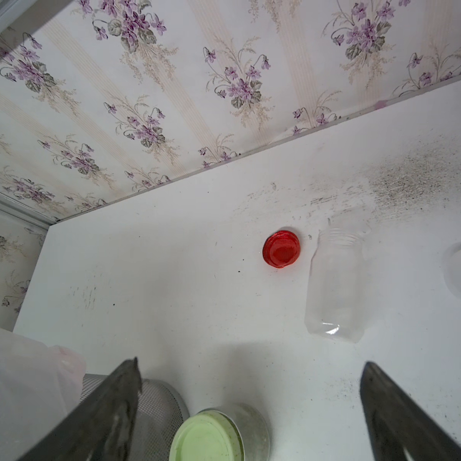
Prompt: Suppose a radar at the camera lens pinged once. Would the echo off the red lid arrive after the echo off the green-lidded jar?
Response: Yes

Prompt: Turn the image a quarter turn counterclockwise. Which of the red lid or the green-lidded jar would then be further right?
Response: The green-lidded jar

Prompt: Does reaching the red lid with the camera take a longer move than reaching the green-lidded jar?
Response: Yes

